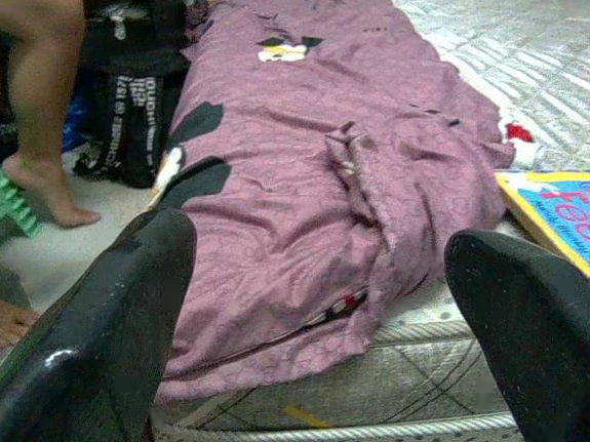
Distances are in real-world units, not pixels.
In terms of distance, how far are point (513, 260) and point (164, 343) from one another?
68 millimetres

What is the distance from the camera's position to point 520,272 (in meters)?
0.072

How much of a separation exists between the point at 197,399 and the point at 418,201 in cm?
19.0

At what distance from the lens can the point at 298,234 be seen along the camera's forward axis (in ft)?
1.053

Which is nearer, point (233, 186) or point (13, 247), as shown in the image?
point (233, 186)

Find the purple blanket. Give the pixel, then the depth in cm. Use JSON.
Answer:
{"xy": [316, 150], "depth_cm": 41.9}

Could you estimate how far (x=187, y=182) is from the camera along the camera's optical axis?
41.3 cm

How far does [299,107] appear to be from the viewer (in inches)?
20.61

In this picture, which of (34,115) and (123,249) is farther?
(34,115)

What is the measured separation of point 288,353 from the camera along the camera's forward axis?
0.260 meters

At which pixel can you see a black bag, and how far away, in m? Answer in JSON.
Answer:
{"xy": [131, 109], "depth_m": 1.041}

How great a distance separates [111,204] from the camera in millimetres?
1066

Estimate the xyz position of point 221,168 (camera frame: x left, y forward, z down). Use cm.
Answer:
(7.4, 41.4, -5.2)

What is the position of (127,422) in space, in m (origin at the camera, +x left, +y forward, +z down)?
(0.027, 0.068, 0.032)

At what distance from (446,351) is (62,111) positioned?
0.879m

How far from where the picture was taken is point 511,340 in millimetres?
76

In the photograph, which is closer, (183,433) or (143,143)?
(183,433)

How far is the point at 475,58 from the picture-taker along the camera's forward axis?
0.728m

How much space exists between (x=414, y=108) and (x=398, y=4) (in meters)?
0.753
